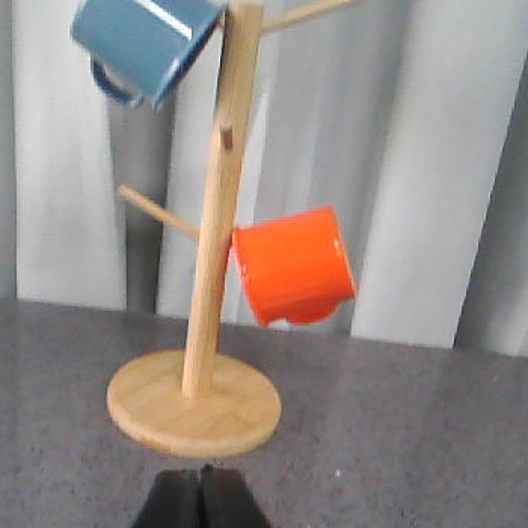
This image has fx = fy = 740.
Should I advise someone starting from the orange mug at [293, 260] to search to the left in the image for the cup at [142, 44]?
Answer:
yes
When pixel columns are numbered from the right, which object has the smaller column index, the wooden mug tree at [192, 403] or the orange mug at [293, 260]?
Answer:
the orange mug
If you swept your eyes down from the top edge of the picture, which of the wooden mug tree at [192, 403] or the orange mug at [293, 260] would you come to first?
Answer:
the orange mug
If the items were numbered upward starting from the bottom of the picture, which of the cup at [142, 44] or the orange mug at [293, 260] gets the smaller number?
Answer:
the orange mug
